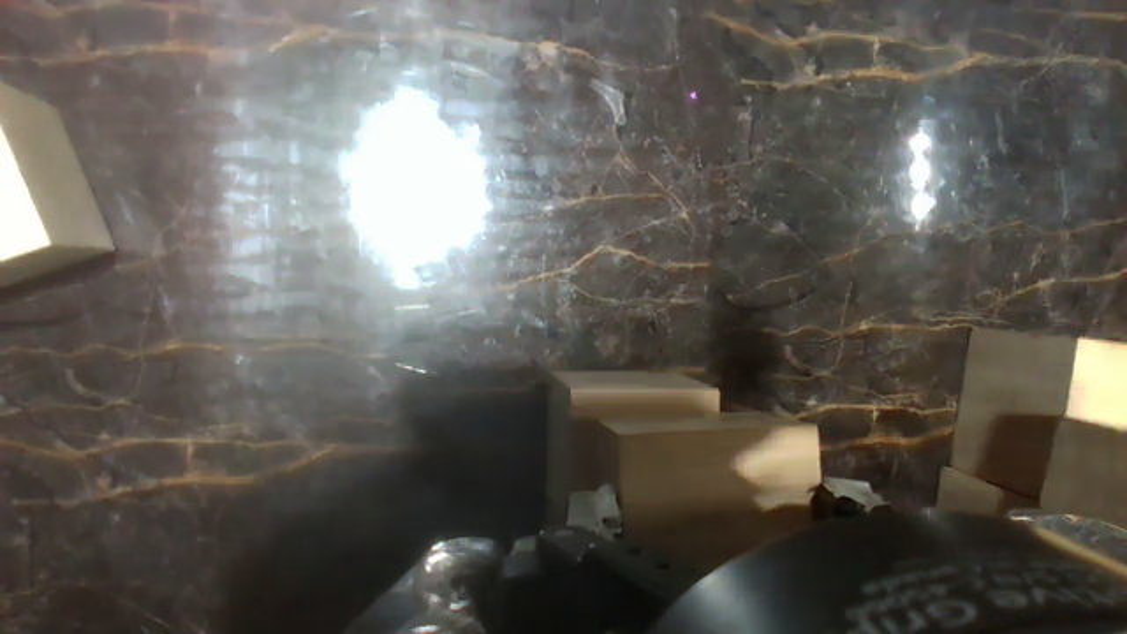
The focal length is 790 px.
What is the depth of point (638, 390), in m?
0.229
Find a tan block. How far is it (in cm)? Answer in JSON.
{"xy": [714, 476], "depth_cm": 18.3}
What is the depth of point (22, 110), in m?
0.231
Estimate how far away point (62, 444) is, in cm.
26.5
